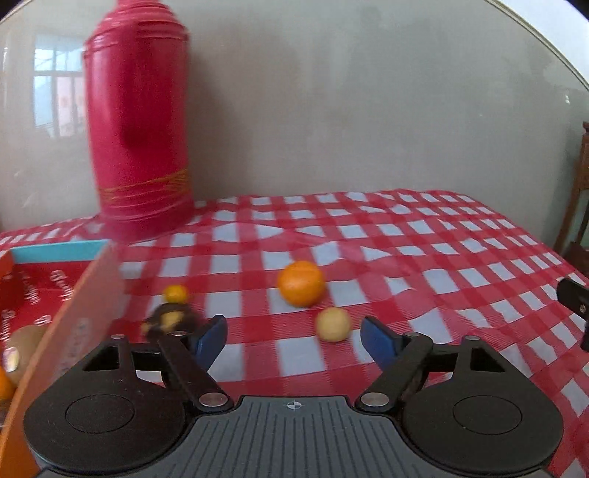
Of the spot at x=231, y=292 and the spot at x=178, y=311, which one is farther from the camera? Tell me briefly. The spot at x=231, y=292, by depth.
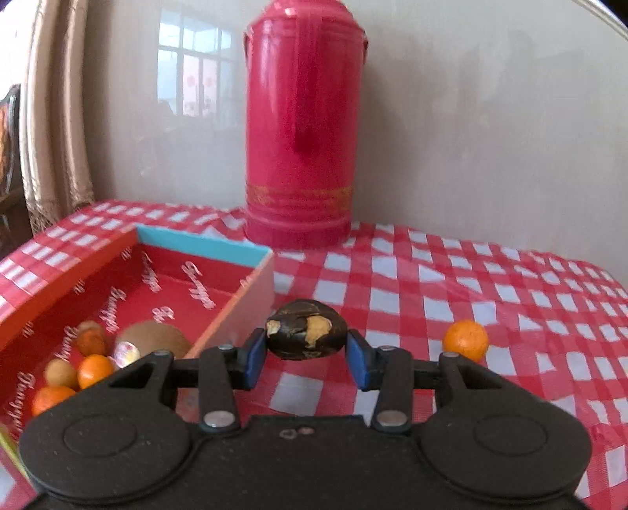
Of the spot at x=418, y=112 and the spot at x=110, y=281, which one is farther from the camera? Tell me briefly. The spot at x=418, y=112, by depth.
